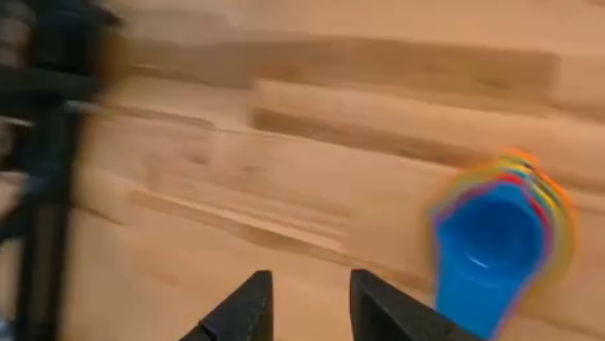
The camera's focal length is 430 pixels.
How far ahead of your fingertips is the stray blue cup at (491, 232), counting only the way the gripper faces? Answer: about 0.14 m
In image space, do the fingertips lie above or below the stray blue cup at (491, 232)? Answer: below
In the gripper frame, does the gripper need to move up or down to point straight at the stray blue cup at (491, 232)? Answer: down
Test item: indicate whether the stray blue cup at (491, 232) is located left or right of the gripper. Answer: right
